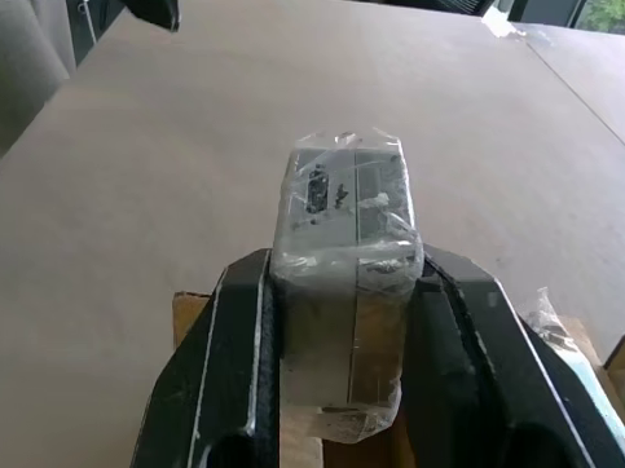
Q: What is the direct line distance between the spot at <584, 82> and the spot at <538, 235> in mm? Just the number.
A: 278
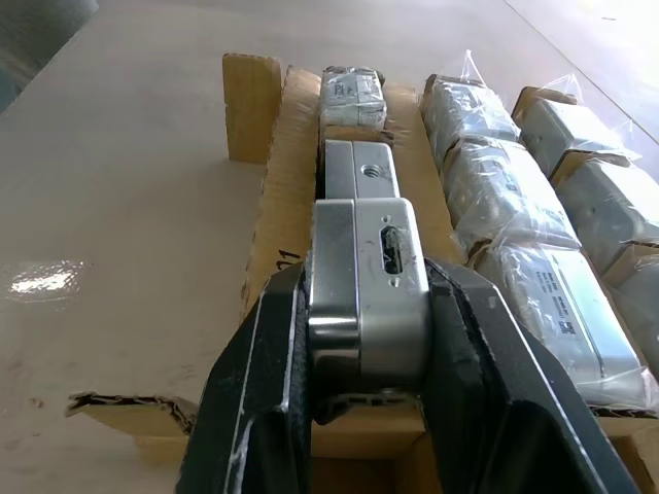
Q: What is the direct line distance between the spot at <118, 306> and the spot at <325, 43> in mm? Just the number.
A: 263
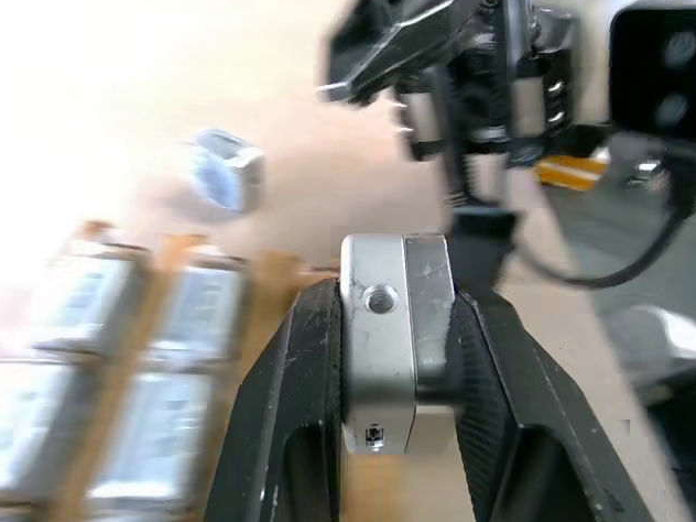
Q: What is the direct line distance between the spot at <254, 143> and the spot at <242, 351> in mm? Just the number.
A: 179
